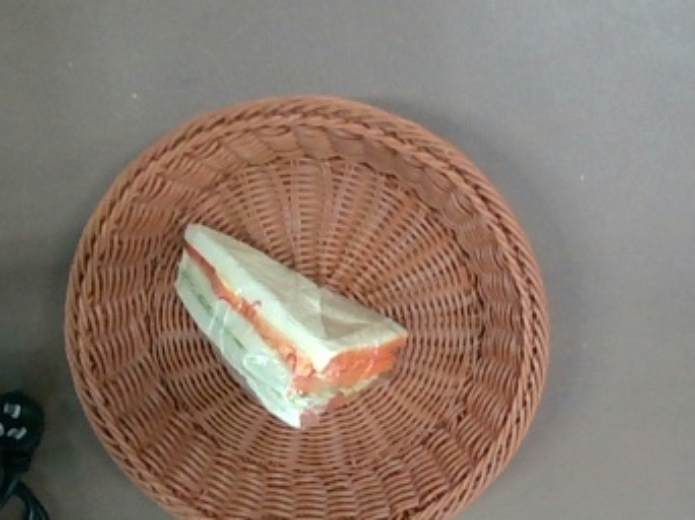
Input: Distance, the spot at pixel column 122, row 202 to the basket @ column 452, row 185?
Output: about 19.0cm
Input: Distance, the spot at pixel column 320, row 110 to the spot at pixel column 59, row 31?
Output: about 17.7cm
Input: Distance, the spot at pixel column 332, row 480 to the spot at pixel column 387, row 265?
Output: about 15.6cm
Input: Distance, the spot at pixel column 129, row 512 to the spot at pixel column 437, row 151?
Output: about 34.3cm
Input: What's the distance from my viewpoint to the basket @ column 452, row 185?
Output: about 45.8cm
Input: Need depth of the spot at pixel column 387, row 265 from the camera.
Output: about 50.4cm
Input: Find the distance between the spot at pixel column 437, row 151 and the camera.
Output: about 45.1cm
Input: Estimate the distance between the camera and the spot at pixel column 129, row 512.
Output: about 57.1cm
